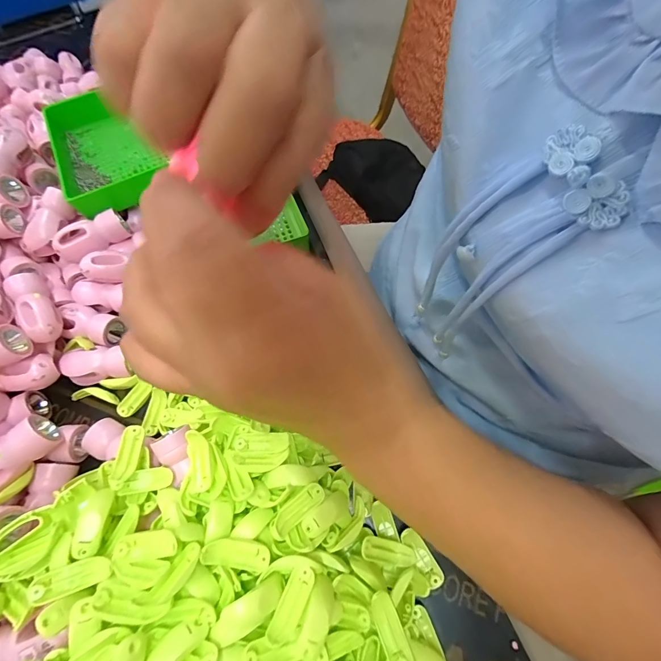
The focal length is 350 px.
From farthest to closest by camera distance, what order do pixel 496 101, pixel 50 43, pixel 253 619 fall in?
pixel 50 43 > pixel 253 619 > pixel 496 101

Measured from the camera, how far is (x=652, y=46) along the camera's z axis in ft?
0.44

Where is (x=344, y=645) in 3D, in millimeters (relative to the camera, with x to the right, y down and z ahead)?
(9, 196, 218)

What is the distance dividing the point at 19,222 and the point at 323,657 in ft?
1.40

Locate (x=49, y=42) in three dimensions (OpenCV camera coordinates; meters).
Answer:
(-0.466, -0.477, 0.581)

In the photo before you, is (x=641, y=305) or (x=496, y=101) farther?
(x=496, y=101)

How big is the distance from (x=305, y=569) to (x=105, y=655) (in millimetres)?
111

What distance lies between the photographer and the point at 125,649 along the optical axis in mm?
181

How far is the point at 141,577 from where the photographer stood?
0.682 ft

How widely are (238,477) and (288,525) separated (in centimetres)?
4.7

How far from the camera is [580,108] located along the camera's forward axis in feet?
0.50

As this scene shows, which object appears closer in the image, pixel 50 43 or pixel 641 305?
pixel 641 305

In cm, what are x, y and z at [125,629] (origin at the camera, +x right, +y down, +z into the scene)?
(-11.2, 16.4, 19.2)

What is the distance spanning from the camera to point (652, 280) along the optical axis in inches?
5.33

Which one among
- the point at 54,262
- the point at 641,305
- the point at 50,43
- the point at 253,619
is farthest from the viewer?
the point at 50,43

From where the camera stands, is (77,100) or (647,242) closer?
(647,242)

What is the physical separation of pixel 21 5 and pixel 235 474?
937 millimetres

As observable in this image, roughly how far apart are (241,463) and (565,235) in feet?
0.78

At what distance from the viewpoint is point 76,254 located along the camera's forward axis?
0.34 m

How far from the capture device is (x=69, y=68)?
1.591ft

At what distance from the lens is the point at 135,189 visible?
0.35 meters

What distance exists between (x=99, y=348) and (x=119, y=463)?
0.383 ft

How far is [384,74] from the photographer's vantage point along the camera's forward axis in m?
2.32
